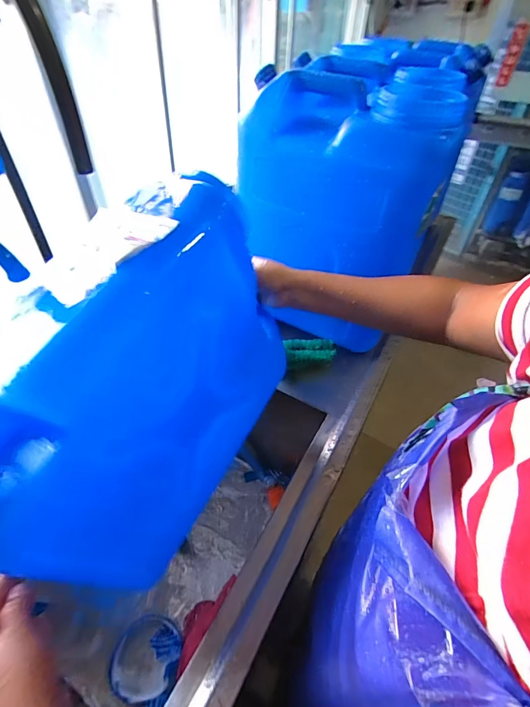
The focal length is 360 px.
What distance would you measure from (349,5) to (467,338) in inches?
66.52

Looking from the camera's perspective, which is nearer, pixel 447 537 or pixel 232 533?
pixel 447 537

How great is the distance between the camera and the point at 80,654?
65.6 cm

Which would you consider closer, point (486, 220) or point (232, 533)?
point (232, 533)

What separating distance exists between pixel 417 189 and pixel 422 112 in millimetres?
89

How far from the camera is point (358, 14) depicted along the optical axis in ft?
5.320

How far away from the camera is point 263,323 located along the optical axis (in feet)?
1.706

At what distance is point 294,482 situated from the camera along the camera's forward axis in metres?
0.530

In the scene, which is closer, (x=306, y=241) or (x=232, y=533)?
(x=306, y=241)

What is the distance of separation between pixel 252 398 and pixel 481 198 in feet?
7.958

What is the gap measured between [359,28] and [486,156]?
3.297ft

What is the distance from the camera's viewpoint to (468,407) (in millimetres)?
240

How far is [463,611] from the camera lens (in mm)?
171

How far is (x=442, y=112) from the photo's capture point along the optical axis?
44.5cm

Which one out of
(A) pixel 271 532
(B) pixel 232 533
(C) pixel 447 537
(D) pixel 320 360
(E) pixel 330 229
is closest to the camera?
(C) pixel 447 537

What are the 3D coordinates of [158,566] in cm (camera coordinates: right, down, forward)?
(-12.6, 25.2, 42.5)

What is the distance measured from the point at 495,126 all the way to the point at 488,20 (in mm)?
353

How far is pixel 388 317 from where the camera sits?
0.481m

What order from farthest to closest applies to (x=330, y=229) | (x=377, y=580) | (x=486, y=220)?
(x=486, y=220) → (x=330, y=229) → (x=377, y=580)

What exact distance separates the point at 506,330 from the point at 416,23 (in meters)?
1.816

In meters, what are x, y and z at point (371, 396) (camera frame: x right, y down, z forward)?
(0.191, 0.076, 0.643)

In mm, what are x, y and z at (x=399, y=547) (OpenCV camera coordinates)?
(77, 111, 206)

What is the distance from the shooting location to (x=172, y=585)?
72.7 cm
